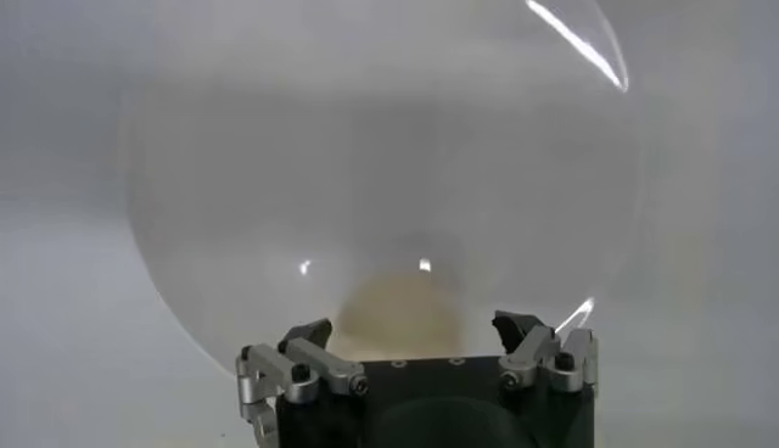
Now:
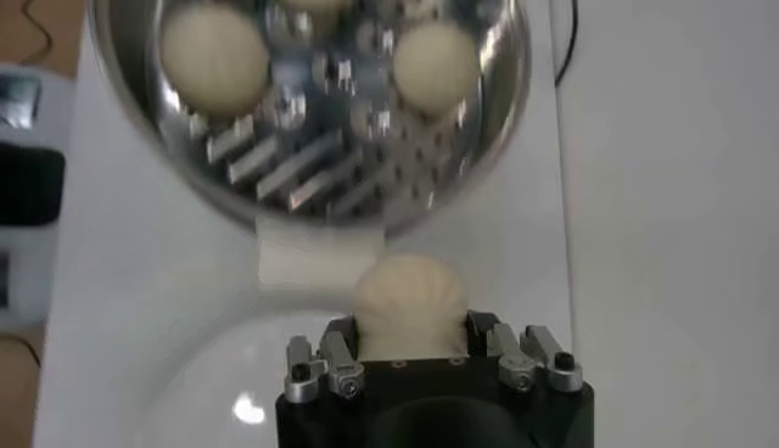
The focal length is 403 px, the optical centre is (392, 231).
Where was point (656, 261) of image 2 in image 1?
out of view
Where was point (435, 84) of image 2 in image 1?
out of view
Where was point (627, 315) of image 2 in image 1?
out of view
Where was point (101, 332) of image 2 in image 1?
out of view
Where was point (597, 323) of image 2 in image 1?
out of view
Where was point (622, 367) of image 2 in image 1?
out of view
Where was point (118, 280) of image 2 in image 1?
out of view
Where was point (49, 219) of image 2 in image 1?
out of view
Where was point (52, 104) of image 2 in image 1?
out of view
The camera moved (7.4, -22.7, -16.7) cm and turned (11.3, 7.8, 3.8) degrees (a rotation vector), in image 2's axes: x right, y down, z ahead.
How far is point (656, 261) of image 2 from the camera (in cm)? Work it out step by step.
Same point in image 1: out of view, so can't triangulate
Estimated depth: about 58.6 cm
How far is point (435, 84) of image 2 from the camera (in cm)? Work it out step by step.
Same point in image 1: out of view, so can't triangulate
Estimated depth: about 33.2 cm
